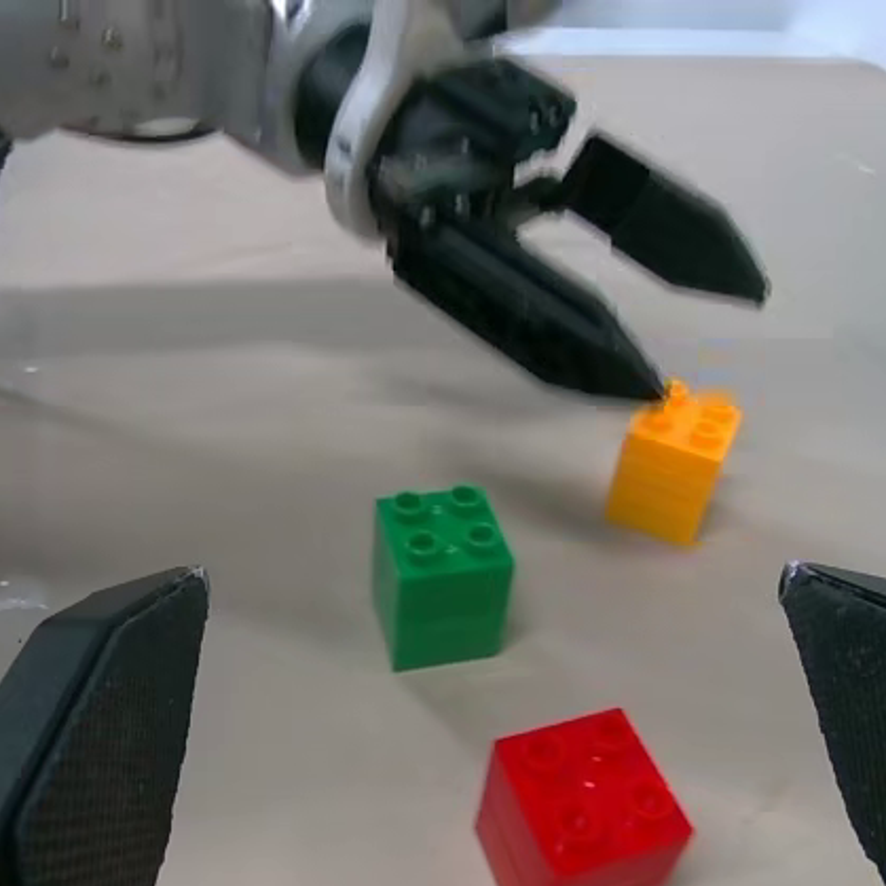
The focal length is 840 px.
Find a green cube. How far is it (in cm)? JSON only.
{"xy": [445, 574], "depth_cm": 20.5}
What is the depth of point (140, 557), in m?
0.248
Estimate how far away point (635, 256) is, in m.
0.273
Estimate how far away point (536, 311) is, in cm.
21.1
